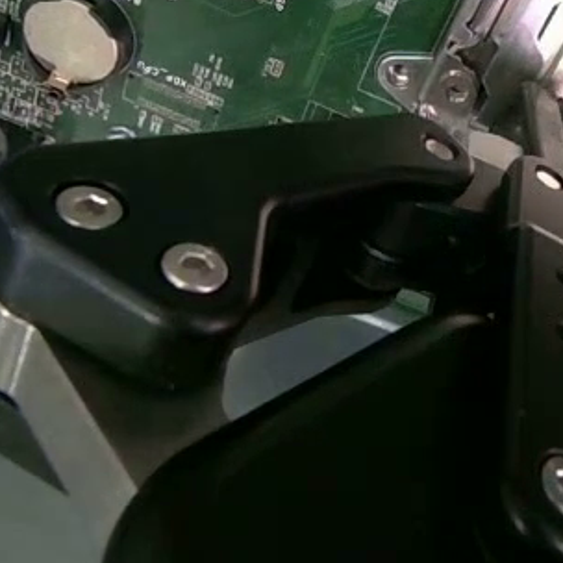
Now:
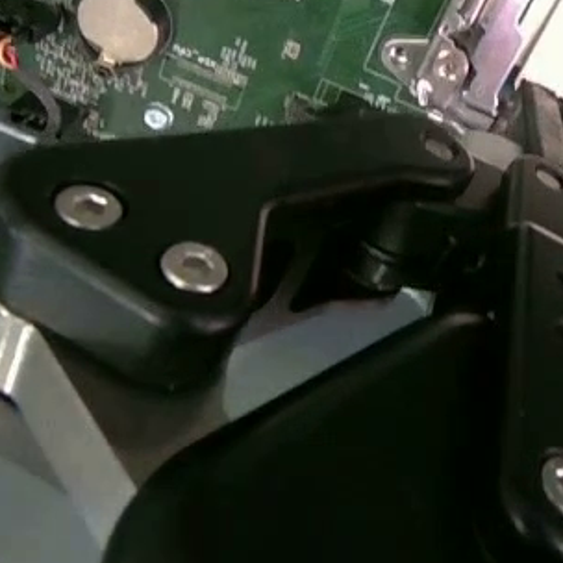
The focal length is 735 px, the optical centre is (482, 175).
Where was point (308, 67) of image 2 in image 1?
[293, 87]
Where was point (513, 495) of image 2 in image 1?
on the gripper
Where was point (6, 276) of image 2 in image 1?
on the gripper
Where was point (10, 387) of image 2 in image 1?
on the gripper
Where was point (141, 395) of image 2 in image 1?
on the gripper
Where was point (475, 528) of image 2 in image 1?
on the gripper
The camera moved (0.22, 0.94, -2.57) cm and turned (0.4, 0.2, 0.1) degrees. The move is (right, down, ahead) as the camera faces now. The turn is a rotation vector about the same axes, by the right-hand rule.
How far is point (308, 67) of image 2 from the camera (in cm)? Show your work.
Same point in image 1: (293, 87)
Lens distortion: small
Without the rotation = (293, 87) rotated by (-0.4, -0.2, -0.1) degrees = (290, 92)
Disparity in y = 92 − 67 = 25 px
Pixels from centre = 92 − 175 = -83 px
Depth = (focal length × move down − pixels from centre × move ahead) ÷ disparity = (735 × 0.94 − (-83) × (-2.57)) ÷ 25 = (690.9 − 213.31) ÷ 25 = 477.59 ÷ 25 = 19.1 cm
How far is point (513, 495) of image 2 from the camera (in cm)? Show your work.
Same point in image 1: it moves with the camera, so can't triangulate
Depth by eye ≈ 6.0 cm
